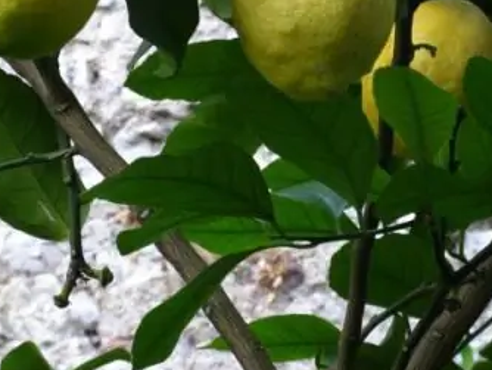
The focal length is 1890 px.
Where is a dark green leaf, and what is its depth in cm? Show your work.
Location: (192, 183)
Edge pixels: (87, 192), (265, 185)
Size in the image = √((265 - 87)² + (192 - 185)²) = 178 px
Real size ≈ 7.7 cm
Depth = focal length · real size / size in the image = 1890 · 7.7 / 178 = 81.8 cm
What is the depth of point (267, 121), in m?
0.86
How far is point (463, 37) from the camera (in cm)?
89.9
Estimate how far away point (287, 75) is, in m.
0.78
